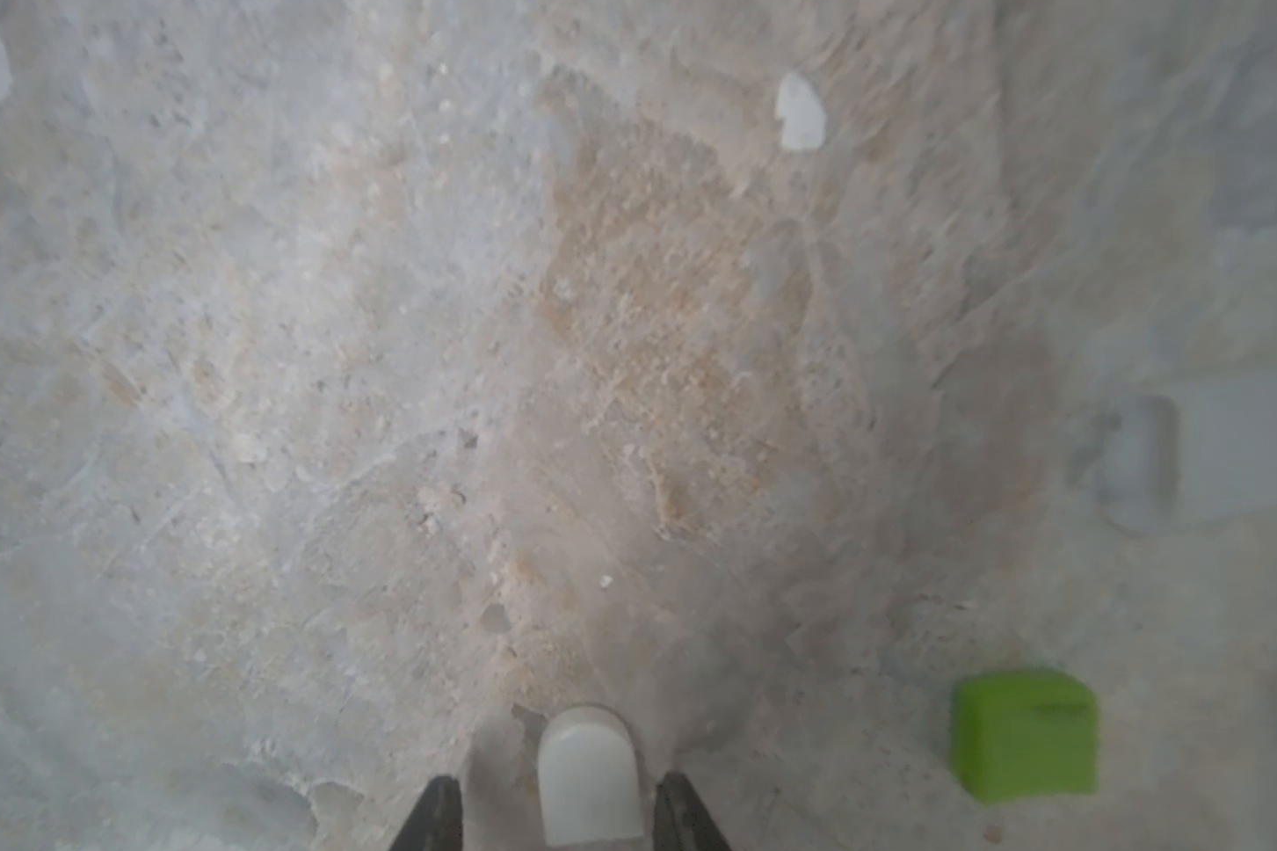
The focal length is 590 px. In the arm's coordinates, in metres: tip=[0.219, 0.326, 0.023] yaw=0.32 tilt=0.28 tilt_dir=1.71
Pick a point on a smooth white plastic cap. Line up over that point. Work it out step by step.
Smooth white plastic cap: at (591, 777)
Going straight down, the gripper lands at: (557, 772)
Error right in the picture ≈ 0.006 m
Error up in the picture ≈ -0.001 m
Picture right, in the arm's axes = (cos(yaw), sin(yaw)) = (cos(0.32), sin(0.32)) = (0.949, 0.315)
Picture up, in the arm's axes = (-sin(yaw), cos(yaw)) = (-0.315, 0.949)
Move = error right * picture right + error up * picture up = 0.006 * (0.949, 0.315) + (-0.001) * (-0.315, 0.949) = (0.006, 0.001) m
New position = tip + move = (0.219, 0.326) + (0.006, 0.001) = (0.225, 0.327) m
Length of the move = sqrt(0.006^2 + 0.001^2) = 0.006 m
Lined up already (within 0.02 m)? 0.006 < 0.02, so yes
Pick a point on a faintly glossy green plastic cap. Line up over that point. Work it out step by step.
Faintly glossy green plastic cap: at (1023, 733)
Going straight down, the gripper lands at: (557, 772)
Error right in the picture ≈ 0.075 m
Error up in the picture ≈ 0.011 m
Picture right, in the arm's axes = (cos(yaw), sin(yaw)) = (cos(0.32), sin(0.32)) = (0.949, 0.315)
Picture up, in the arm's axes = (-sin(yaw), cos(yaw)) = (-0.315, 0.949)
Move = error right * picture right + error up * picture up = 0.075 * (0.949, 0.315) + 0.011 * (-0.315, 0.949) = (0.068, 0.034) m
New position = tip + move = (0.219, 0.326) + (0.068, 0.034) = (0.287, 0.360) m
Length of the move = sqrt(0.068^2 + 0.034^2) = 0.076 m
Lined up already (within 0.02 m)? 0.076 >= 0.02, so no
